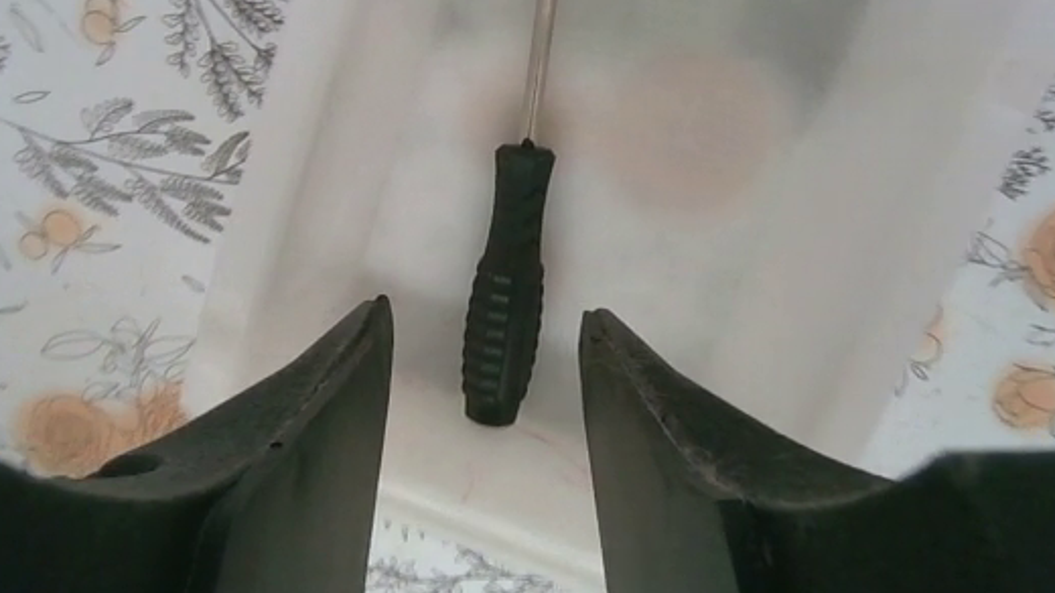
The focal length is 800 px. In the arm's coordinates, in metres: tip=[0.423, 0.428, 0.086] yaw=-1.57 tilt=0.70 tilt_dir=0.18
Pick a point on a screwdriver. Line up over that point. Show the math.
Screwdriver: pixel (522, 173)
Where the gripper would land: (519, 256)
Error right in the picture ≈ 0.001 m
Error up in the picture ≈ 0.021 m
Picture right, in the arm's axes = (cos(yaw), sin(yaw)) = (cos(-1.57), sin(-1.57)) = (0.001, -1.000)
Picture up, in the arm's axes = (-sin(yaw), cos(yaw)) = (1.000, 0.001)
Move = error right × picture right + error up × picture up = 0.001 × (0.001, -1.000) + 0.021 × (1.000, 0.001) = (0.021, -0.001) m
Goal = tip + move = (0.423, 0.428) + (0.021, -0.001) = (0.444, 0.427) m
Length of the move = √(0.021² + (-0.001)²) = 0.021 m
Lined up to begin with (within 0.02 m)? 0.021 ≥ 0.02, so no
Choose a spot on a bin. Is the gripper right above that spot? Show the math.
Bin: pixel (978, 145)
Where the gripper would land: (519, 256)
Error right in the picture ≈ 0.114 m
Error up in the picture ≈ 0.029 m
Picture right, in the arm's axes = (cos(yaw), sin(yaw)) = (cos(-1.57), sin(-1.57)) = (0.001, -1.000)
Picture up, in the arm's axes = (-sin(yaw), cos(yaw)) = (1.000, 0.001)
Move = error right × picture right + error up × picture up = 0.114 × (0.001, -1.000) + 0.029 × (1.000, 0.001) = (0.029, -0.114) m
Goal = tip + move = (0.423, 0.428) + (0.029, -0.114) = (0.452, 0.314) m
Length of the move = √(0.029² + (-0.114)²) = 0.118 m
Lined up (within 0.02 m)? 0.118 ≥ 0.02, so no
